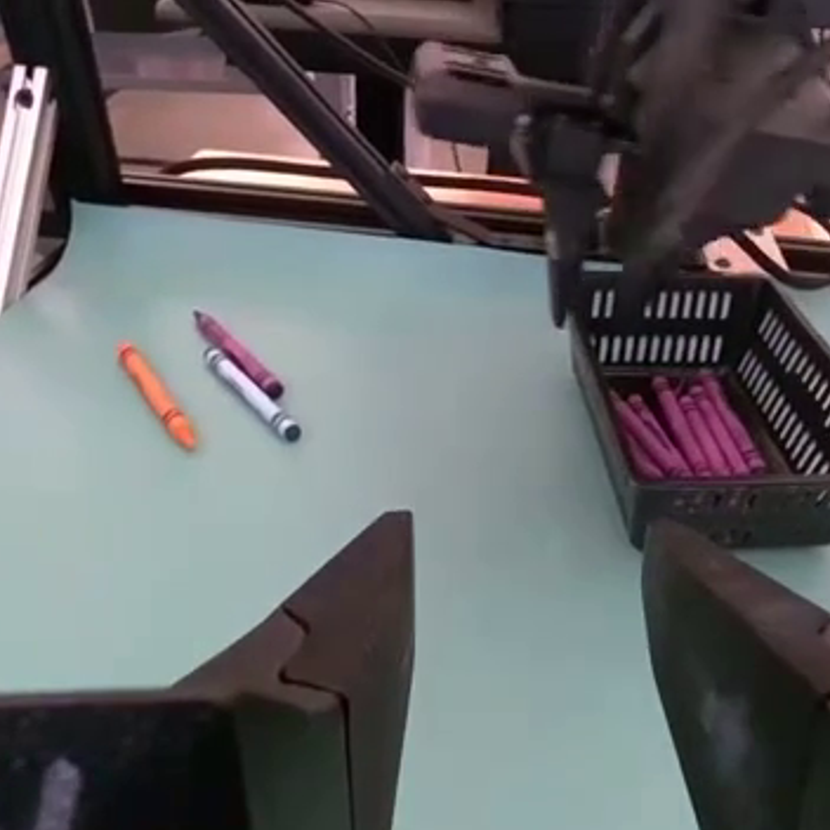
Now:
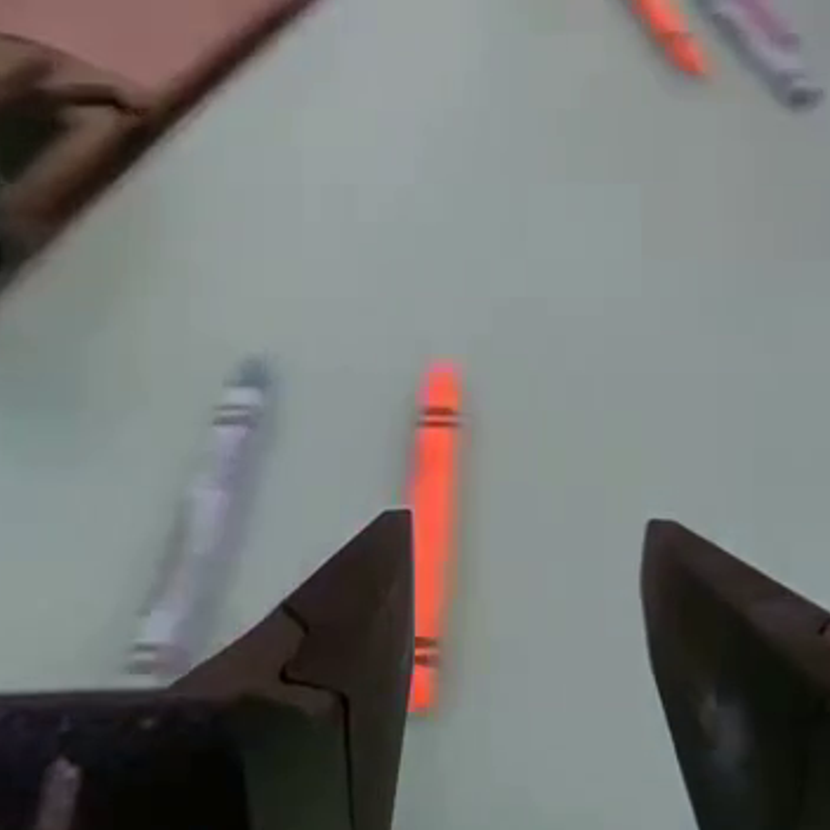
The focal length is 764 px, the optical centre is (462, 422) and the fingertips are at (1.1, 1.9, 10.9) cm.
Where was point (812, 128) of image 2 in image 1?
[307, 455]
